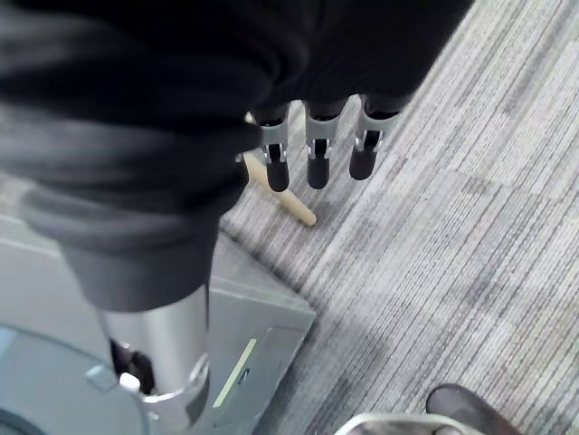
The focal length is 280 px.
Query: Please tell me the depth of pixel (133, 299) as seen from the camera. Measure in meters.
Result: 0.063
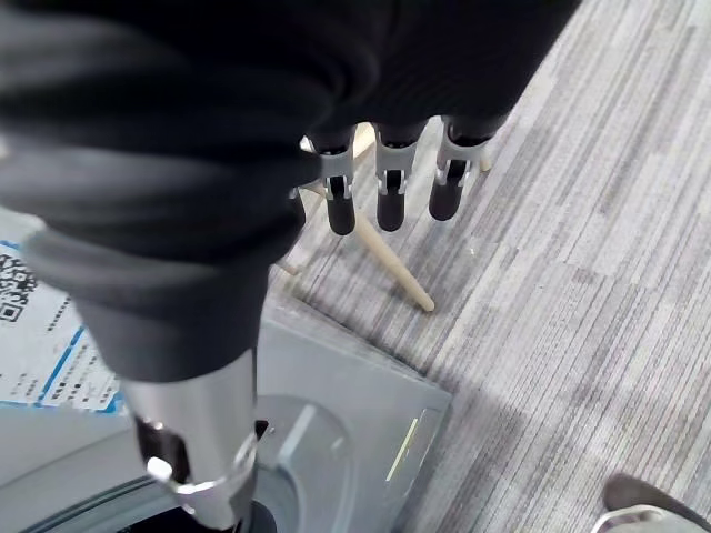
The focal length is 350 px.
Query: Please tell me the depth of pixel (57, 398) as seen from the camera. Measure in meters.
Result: 0.146
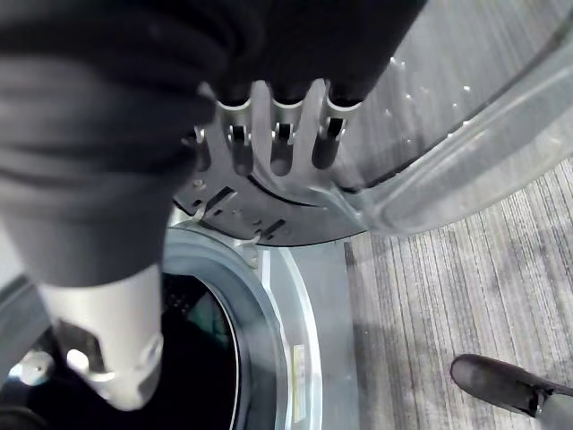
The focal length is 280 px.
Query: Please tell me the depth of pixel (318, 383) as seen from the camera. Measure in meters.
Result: 0.426
